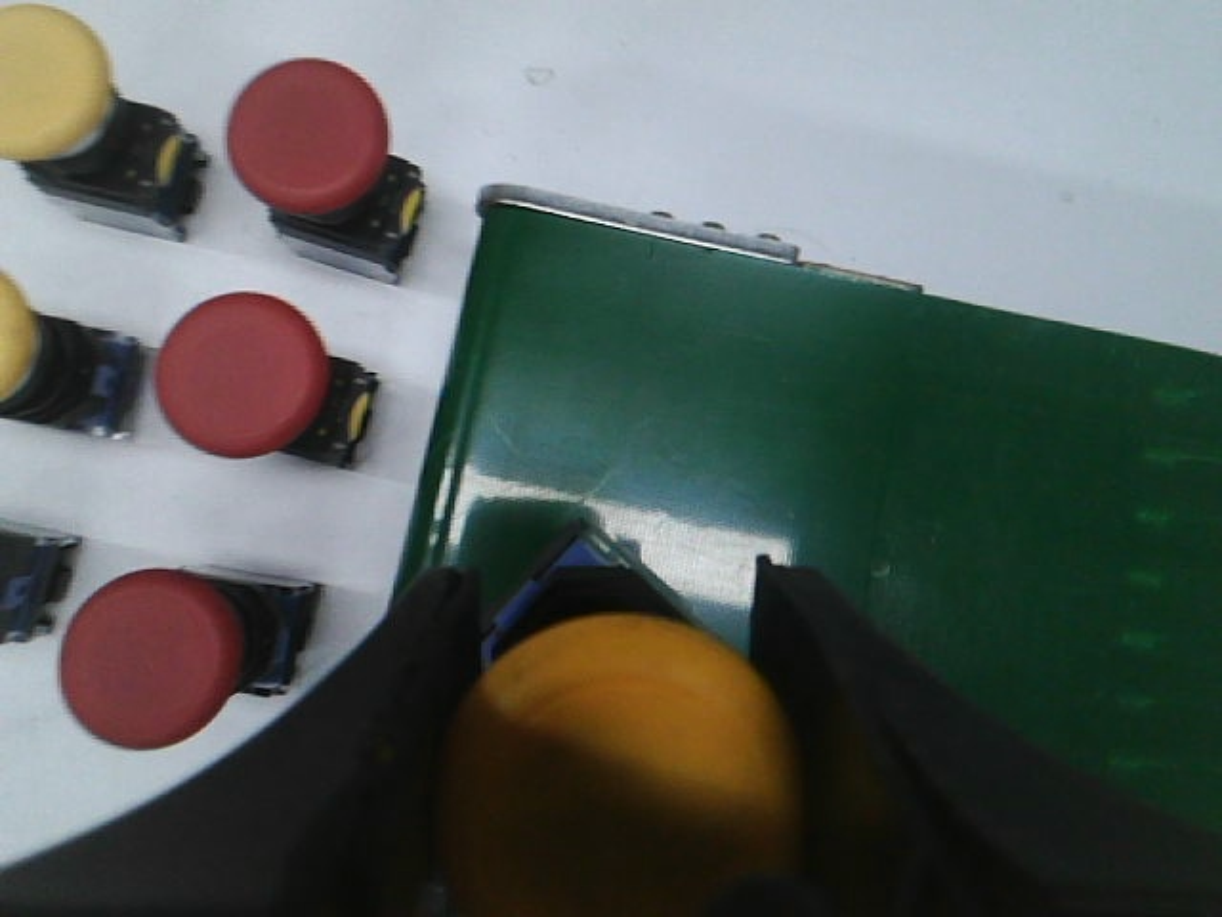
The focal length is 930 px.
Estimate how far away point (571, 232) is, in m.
0.23
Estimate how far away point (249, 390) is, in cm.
21.2
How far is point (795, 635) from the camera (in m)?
0.11
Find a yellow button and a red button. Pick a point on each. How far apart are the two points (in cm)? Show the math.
Yellow button: pixel (58, 94), depth: about 21.8 cm
Red button: pixel (308, 123), depth: about 22.2 cm
Offset across the image: about 5.7 cm
Depth offset = 22.2 - 21.8 = 0.4 cm
Straight-line distance = sqrt(offset across the image^2 + depth offset^2) = sqrt(5.7^2 + 0.4^2) = 5.7 cm
